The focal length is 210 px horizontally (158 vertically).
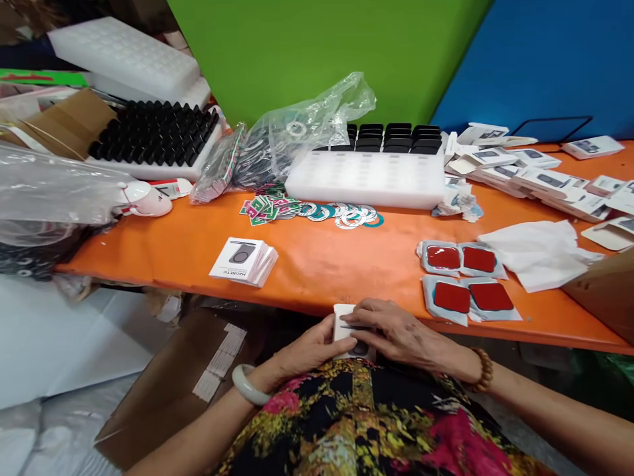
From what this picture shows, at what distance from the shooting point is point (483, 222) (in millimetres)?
471

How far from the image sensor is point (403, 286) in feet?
1.295

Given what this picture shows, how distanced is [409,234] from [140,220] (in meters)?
0.674

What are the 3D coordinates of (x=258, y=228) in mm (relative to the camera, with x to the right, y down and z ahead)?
(-140, -30, 493)

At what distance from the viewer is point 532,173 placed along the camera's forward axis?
1.526ft

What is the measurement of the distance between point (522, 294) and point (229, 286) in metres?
0.534

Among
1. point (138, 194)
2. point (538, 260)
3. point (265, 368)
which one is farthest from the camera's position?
point (138, 194)

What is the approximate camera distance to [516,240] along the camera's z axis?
39.7 cm

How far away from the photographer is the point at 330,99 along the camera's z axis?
0.409 m

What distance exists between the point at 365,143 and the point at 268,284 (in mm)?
489

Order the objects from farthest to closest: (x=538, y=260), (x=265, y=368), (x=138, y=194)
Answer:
(x=138, y=194) > (x=538, y=260) > (x=265, y=368)

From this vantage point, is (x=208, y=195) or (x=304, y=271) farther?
(x=208, y=195)

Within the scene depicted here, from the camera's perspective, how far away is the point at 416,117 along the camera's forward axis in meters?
0.529

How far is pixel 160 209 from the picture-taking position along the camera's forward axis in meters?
0.511

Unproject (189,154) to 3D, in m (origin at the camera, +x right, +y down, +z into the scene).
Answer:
(-0.345, -0.296, 0.547)

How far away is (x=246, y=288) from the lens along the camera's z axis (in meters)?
0.408

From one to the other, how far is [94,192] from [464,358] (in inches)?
27.21

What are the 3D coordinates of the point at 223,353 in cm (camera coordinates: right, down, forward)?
(-39.8, 64.6, 87.3)

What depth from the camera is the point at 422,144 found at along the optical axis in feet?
1.619

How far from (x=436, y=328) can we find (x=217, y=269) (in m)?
0.406

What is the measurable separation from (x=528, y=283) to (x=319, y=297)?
14.40 inches

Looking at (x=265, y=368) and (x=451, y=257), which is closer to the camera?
(x=265, y=368)

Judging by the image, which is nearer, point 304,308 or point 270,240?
point 304,308
